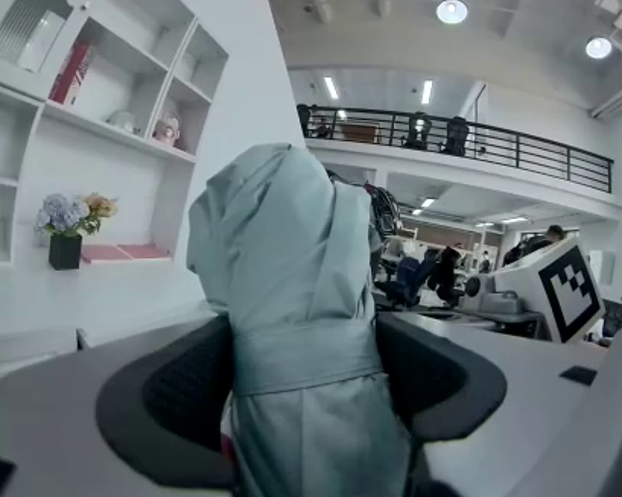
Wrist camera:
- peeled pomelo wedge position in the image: not in view
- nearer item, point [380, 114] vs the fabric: fabric
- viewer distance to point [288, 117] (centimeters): 214.4
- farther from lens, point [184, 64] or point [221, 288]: point [184, 64]
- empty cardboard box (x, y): empty cardboard box not visible
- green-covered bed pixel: not in the image
